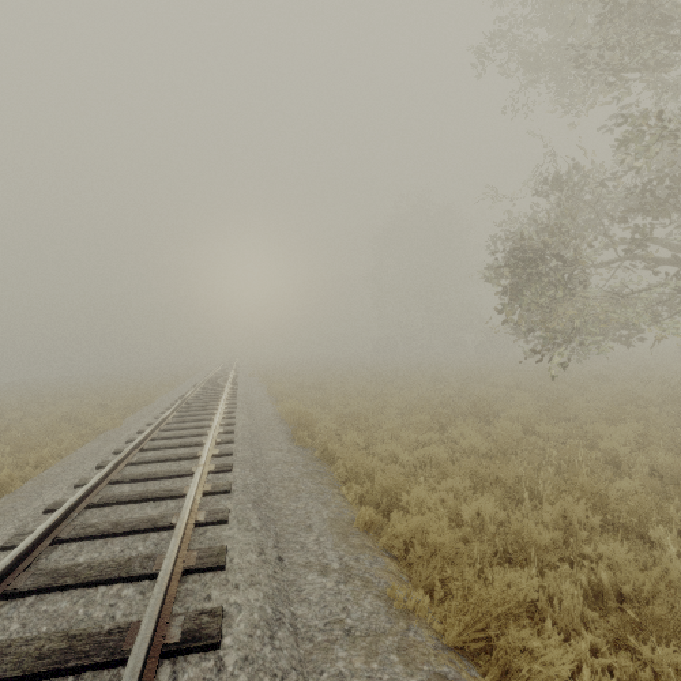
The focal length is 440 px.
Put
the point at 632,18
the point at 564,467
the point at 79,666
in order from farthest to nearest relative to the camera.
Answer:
the point at 632,18 > the point at 564,467 > the point at 79,666

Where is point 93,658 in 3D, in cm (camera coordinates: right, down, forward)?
(-168, 216, 274)

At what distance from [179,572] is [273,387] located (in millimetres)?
17239

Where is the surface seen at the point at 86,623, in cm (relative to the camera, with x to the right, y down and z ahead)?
(-201, 223, 319)

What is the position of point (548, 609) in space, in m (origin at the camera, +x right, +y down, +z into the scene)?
(1.79, 2.36, 3.87)

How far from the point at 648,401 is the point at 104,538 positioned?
1373 cm

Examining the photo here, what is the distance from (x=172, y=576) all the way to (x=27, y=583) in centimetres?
136

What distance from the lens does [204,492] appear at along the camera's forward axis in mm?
5982

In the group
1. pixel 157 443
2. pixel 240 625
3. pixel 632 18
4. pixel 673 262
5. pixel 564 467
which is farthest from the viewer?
pixel 673 262

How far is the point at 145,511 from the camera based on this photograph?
215 inches

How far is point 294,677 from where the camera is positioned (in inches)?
110

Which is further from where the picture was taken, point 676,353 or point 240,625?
point 676,353

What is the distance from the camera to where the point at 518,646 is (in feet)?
11.0

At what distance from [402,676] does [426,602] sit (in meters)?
0.88

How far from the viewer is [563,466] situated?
794 cm

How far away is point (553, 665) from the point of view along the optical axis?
3269 mm

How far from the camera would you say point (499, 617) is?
3890mm

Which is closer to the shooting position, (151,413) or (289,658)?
(289,658)

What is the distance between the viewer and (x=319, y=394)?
19116 mm

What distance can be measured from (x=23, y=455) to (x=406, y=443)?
8564 mm

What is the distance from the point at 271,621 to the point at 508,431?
765 centimetres

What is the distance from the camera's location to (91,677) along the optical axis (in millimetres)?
2637

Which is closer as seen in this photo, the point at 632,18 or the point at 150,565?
the point at 150,565
